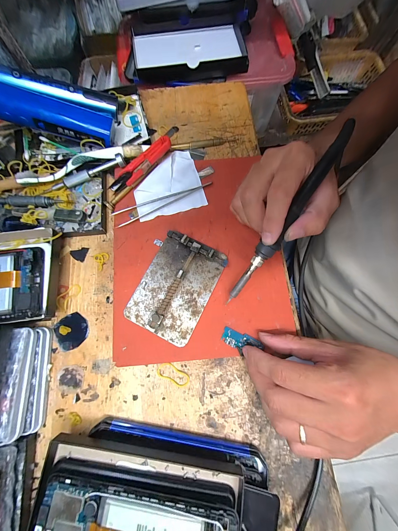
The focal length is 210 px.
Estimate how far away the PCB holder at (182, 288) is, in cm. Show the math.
Edges: (198, 241), (152, 332)
Real span across the view ≈ 11.6 cm
Span in the image = √((198 - 152)² + (332 - 241)²) = 102 px
Depth = focal length · real span / span in the image = 210 · 11.6 / 102 = 23.9 cm
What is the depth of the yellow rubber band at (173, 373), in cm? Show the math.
Edges: (158, 367), (189, 383)
Real span across the view ≈ 3.8 cm
Span in the image = √((189 - 158)² + (383 - 367)²) = 35 px
Depth = focal length · real span / span in the image = 210 · 3.8 / 35 = 22.8 cm
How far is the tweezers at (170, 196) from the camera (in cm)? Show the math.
Edges: (112, 215), (212, 182)
Real span across the view ≈ 13.5 cm
Span in the image = √((212 - 112)² + (215 - 182)²) = 105 px
Depth = focal length · real span / span in the image = 210 · 13.5 / 105 = 27.0 cm
